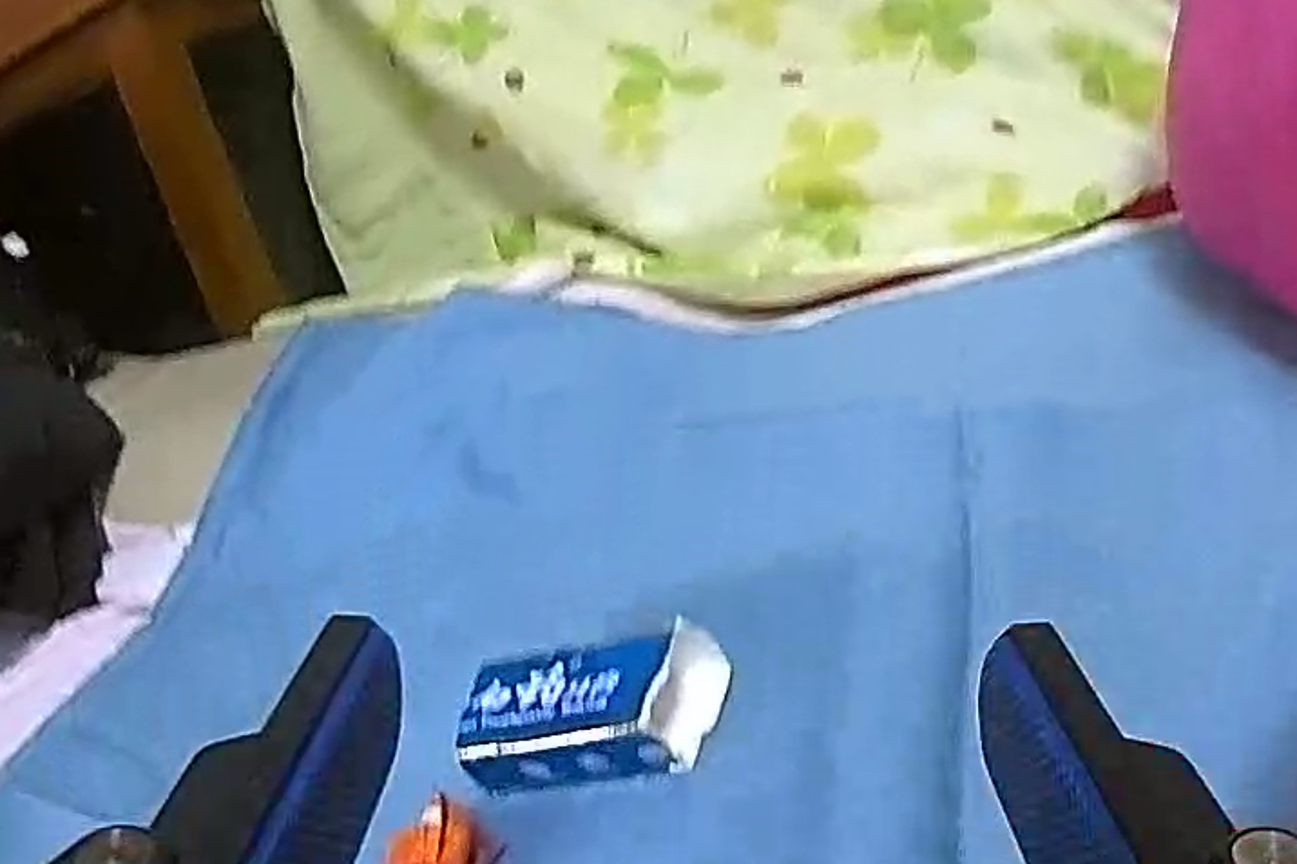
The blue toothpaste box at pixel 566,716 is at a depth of 37.6 cm.
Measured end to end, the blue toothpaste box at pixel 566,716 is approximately 10.3 cm.
